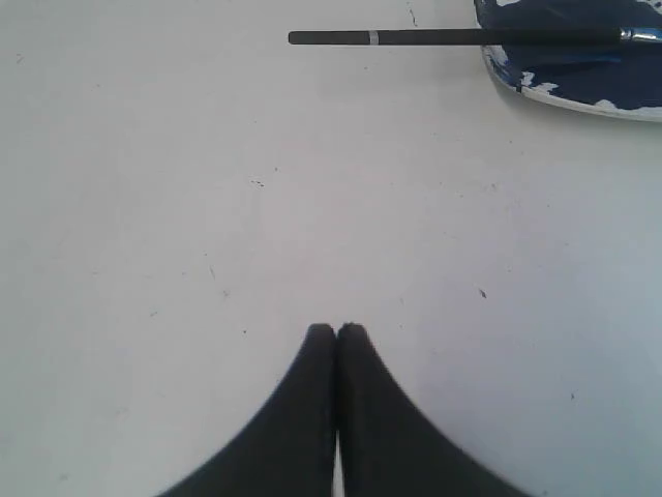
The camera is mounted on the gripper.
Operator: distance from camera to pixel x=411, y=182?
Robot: 30.8 cm
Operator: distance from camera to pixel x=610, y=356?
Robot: 23.1 cm
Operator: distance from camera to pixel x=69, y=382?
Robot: 23.1 cm
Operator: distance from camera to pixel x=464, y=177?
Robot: 30.9 cm
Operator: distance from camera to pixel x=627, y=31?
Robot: 35.3 cm
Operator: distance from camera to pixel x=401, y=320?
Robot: 24.5 cm
